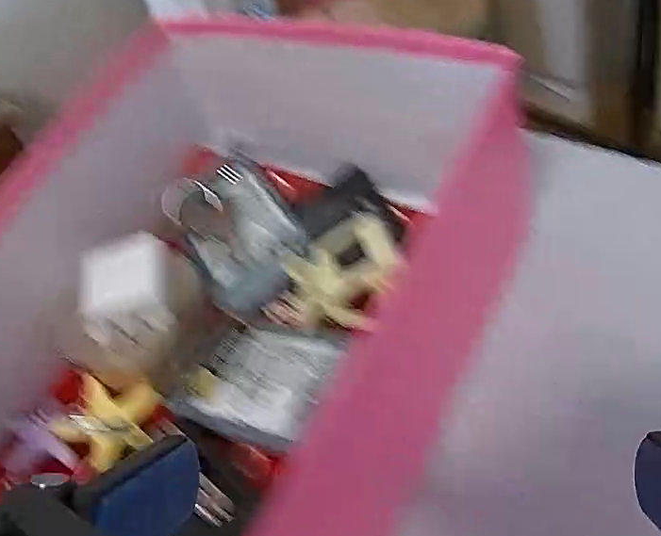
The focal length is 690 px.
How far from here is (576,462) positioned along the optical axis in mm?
278

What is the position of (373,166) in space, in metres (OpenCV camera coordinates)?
(0.023, -0.055, 0.377)

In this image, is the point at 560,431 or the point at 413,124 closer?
the point at 560,431

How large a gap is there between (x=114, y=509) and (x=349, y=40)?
0.866ft

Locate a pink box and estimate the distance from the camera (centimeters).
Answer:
(368, 461), 22.7 centimeters

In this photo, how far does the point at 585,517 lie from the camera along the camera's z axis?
0.262 meters

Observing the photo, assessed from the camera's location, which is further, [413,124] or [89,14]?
[89,14]

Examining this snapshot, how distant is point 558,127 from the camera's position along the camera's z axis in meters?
1.279

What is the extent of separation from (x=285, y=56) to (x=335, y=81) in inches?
1.15

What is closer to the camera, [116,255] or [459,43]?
[459,43]

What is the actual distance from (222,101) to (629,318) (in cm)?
25.4

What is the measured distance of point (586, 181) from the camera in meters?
0.365

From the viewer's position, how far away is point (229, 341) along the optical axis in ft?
1.103

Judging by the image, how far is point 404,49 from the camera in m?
0.306

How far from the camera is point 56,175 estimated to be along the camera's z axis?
1.092 ft

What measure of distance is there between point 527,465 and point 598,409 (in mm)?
41

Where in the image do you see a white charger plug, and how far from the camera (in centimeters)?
[127,290], 32.4 centimeters

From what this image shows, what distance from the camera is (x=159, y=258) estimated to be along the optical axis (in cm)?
33.6

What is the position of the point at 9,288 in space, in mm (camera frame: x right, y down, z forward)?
(-159, 9, 322)
